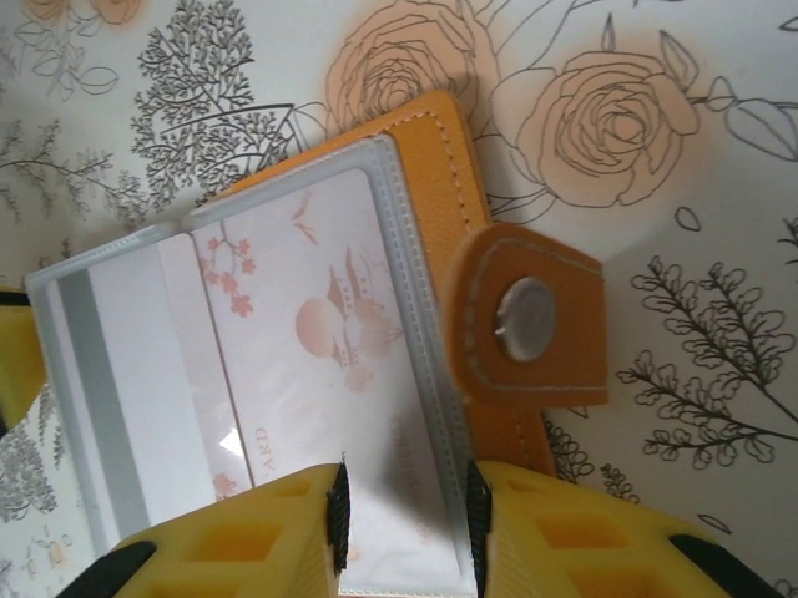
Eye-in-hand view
Does the whitish card near x=312, y=324 lie on the left-hand or right-hand side of the gripper?
A. right B. left

B.

What is the remaining forward travel for the fingers to reach the whitish card near x=312, y=324?
A. 2.9 inches B. 1.3 inches

B.

